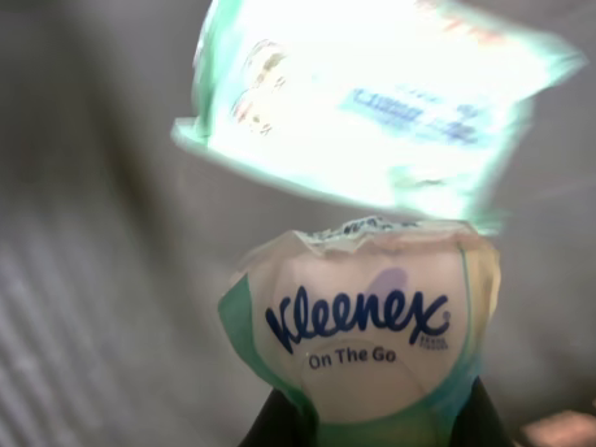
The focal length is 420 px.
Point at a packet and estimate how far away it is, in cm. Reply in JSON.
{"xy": [362, 95], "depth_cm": 14.8}
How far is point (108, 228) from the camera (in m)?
0.170
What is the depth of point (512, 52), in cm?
15.1
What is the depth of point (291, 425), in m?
0.068
